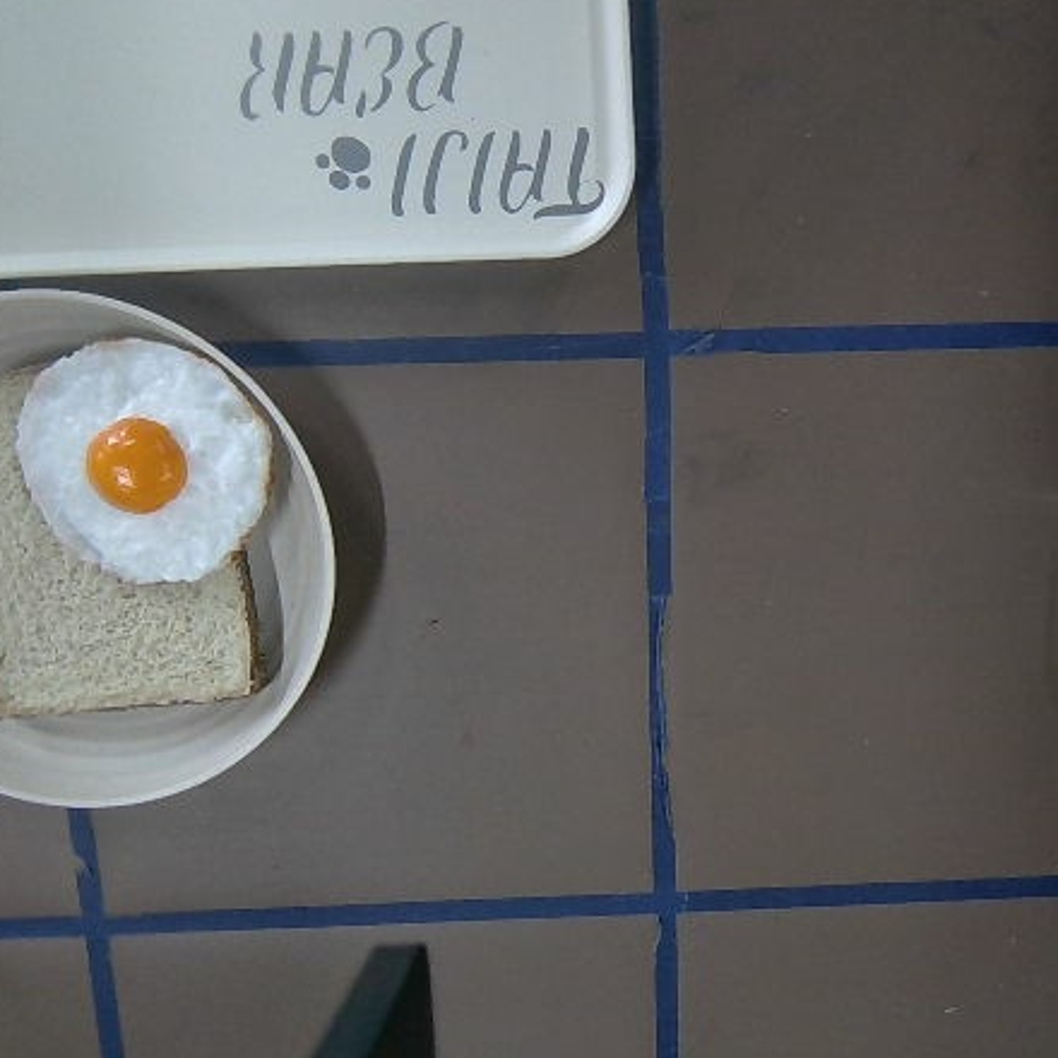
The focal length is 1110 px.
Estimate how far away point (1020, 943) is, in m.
0.497
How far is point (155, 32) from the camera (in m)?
0.409
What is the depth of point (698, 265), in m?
0.436
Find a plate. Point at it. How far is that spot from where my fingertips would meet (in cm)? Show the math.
Where the fingertips would meet: at (765, 970), depth ~ 16.0 cm
Plate: at (128, 753), depth ~ 45.3 cm
Forward = object depth - fingertip depth = 45.3 - 16.0 = 29.3 cm
Right of the fingertips ~ -24.0 cm
Down from the fingertips ~ 2.2 cm
Straight-line distance = sqrt(forward**2 + right**2 + down**2) = sqrt(29.3**2 + (-24.0)**2 + 2.2**2) = 37.9 cm
